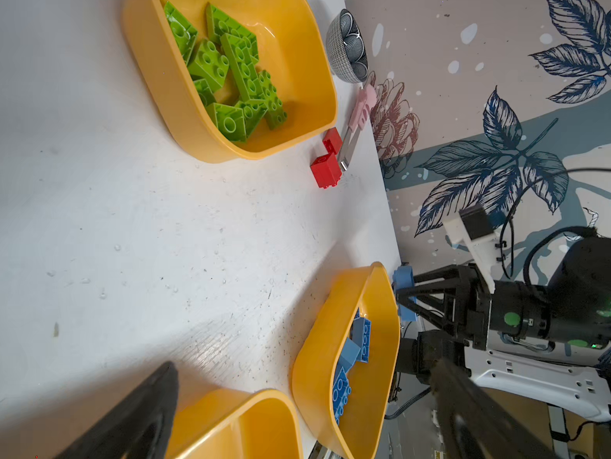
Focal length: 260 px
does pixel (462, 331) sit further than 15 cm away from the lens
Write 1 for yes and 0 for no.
1

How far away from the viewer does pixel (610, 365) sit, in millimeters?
412 mm

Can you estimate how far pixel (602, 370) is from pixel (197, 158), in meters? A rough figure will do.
0.65 m

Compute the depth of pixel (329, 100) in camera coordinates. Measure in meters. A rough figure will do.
0.37 m

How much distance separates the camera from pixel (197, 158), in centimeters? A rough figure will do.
24 cm

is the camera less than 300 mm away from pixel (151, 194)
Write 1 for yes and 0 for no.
1

